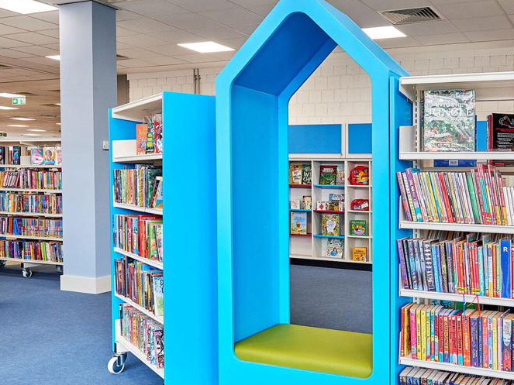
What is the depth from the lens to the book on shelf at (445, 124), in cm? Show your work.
Opposite edges: (449, 89), (449, 151)
Actual size across the view ≈ 29.1 cm
Size in the image = 151 - 89 = 62 px
Focal length ≈ 590 px
Distance from the camera = focal length * actual size / size in the image = 590 * 29.1 / 62 = 276.9 cm
